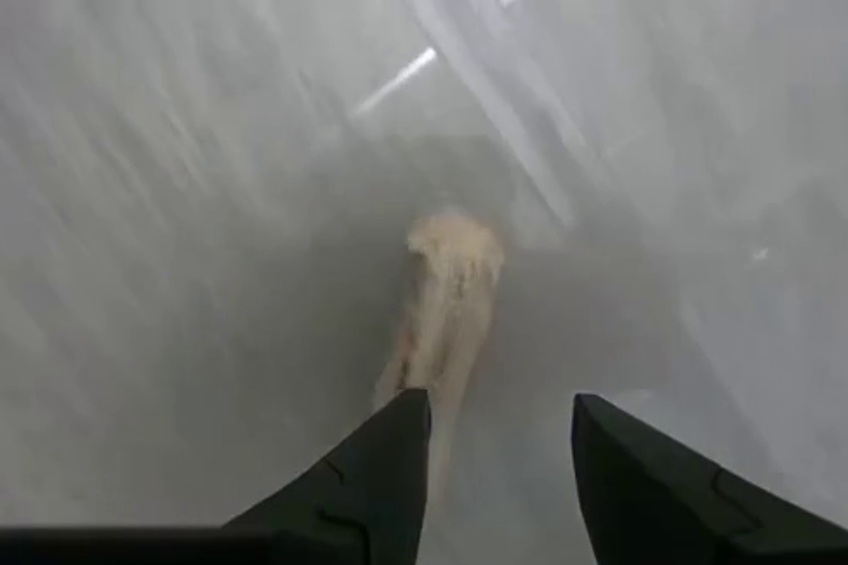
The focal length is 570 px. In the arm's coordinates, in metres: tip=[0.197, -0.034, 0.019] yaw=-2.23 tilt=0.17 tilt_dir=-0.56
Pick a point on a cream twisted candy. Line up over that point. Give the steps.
Cream twisted candy: pixel (449, 305)
Where the gripper would land: (499, 372)
Offset right in the picture: about -0.011 m
Offset up in the picture: about 0.018 m
Picture right, in the arm's axes = (cos(yaw), sin(yaw)) = (cos(-2.23), sin(-2.23)) = (-0.612, -0.790)
Picture up, in the arm's axes = (-sin(yaw), cos(yaw)) = (0.790, -0.612)
Move = offset right * picture right + offset up * picture up = -0.011 * (-0.612, -0.790) + 0.018 * (0.790, -0.612) = (0.021, -0.002) m
Target = tip + move = (0.197, -0.034) + (0.021, -0.002) = (0.218, -0.036) m
Distance to move = sqrt(0.021^2 + (-0.002)^2) = 0.021 m
Lined up before moving (within 0.02 m)? 0.021 >= 0.02, so no
